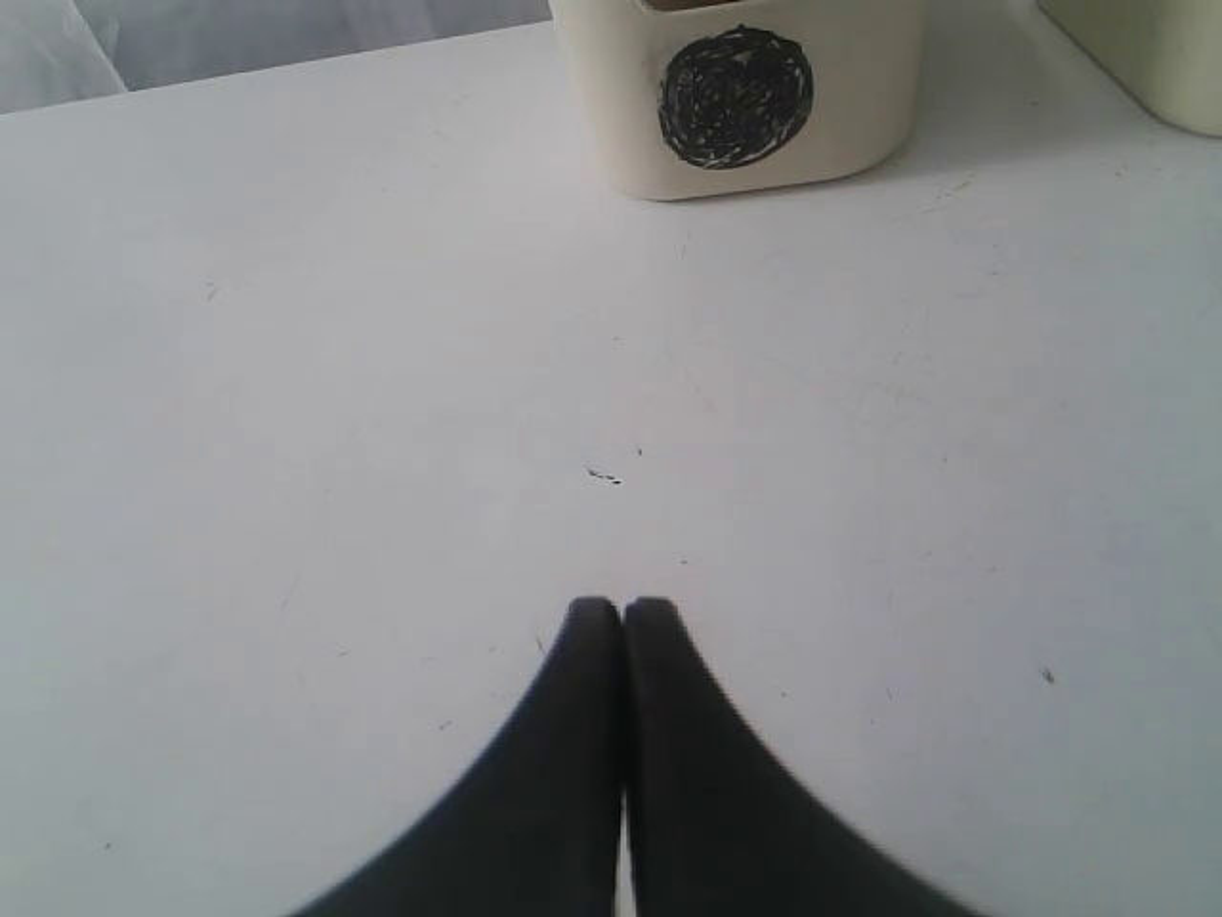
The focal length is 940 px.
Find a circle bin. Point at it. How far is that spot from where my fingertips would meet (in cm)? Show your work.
Where the fingertips would meet: at (620, 666), depth ≈ 12.0 cm
Circle bin: at (707, 96), depth ≈ 35.4 cm
Ahead = object depth − fingertip depth = 35.4 − 12.0 = 23.4 cm
Right of the fingertips ≈ 3.6 cm
Down from the fingertips ≈ -15.2 cm
Straight-line distance = √(ahead² + right² + down²) = √(23.4² + 3.6² + (-15.2)²) = 28.1 cm
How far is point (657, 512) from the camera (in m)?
0.280
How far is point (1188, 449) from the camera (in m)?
0.266
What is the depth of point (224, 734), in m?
0.248
